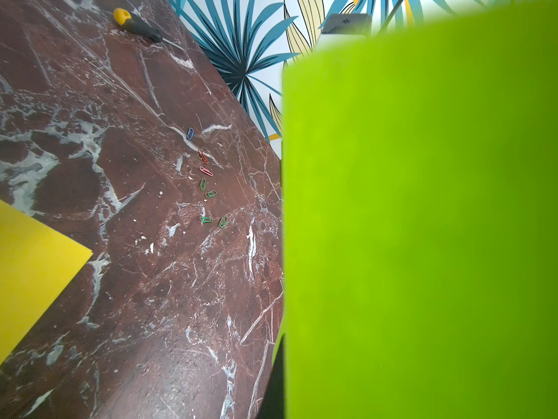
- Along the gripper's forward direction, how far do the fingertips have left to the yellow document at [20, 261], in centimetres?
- about 8.8 centimetres
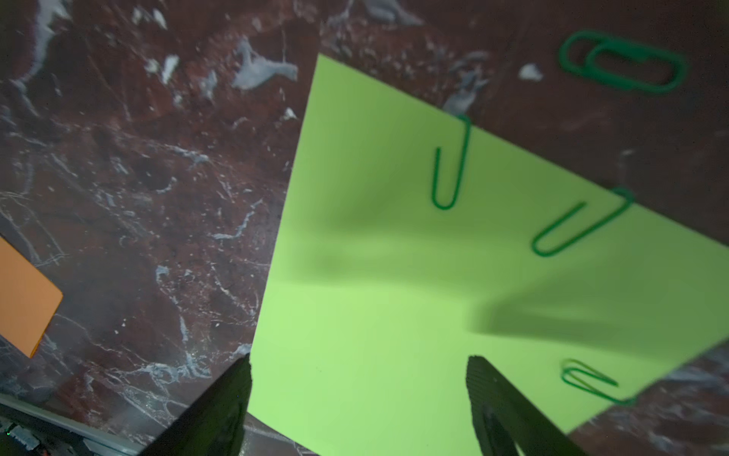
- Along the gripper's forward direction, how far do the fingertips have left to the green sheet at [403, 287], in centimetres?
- about 2.3 centimetres
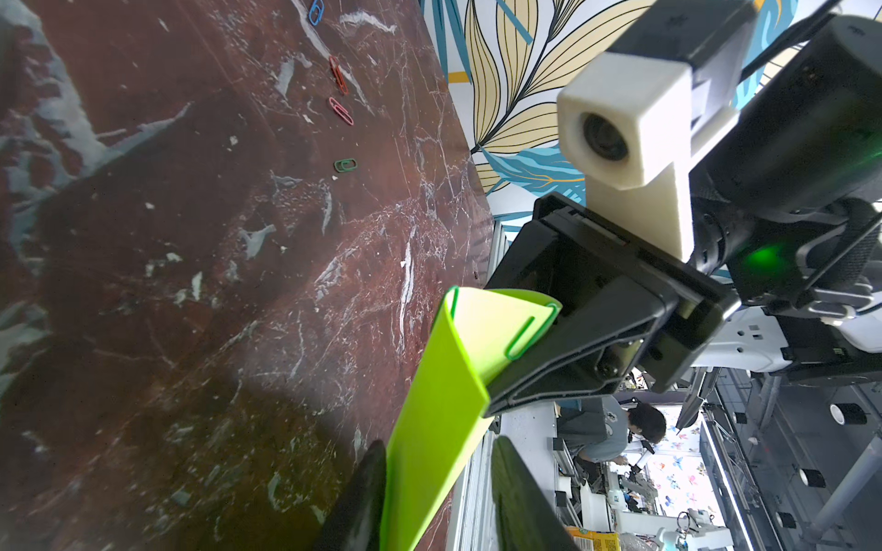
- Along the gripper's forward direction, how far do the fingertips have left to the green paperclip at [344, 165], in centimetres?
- about 19.9 centimetres
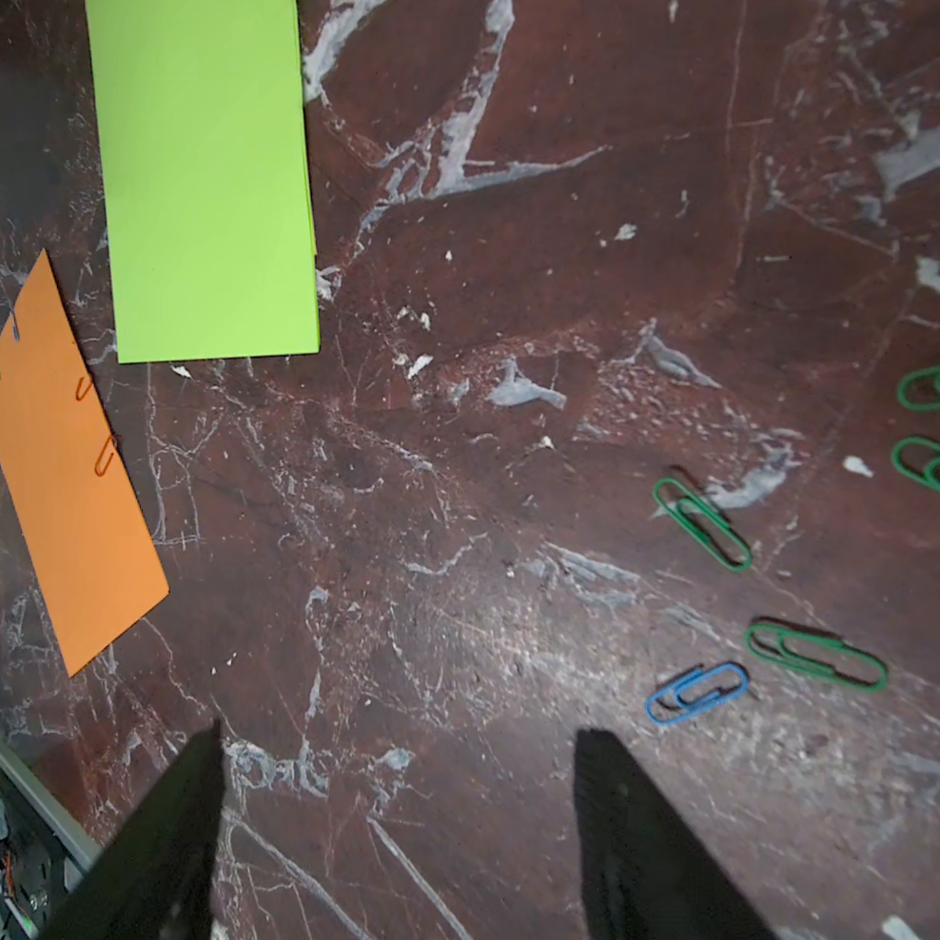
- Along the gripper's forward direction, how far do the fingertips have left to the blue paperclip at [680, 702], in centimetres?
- about 5.8 centimetres
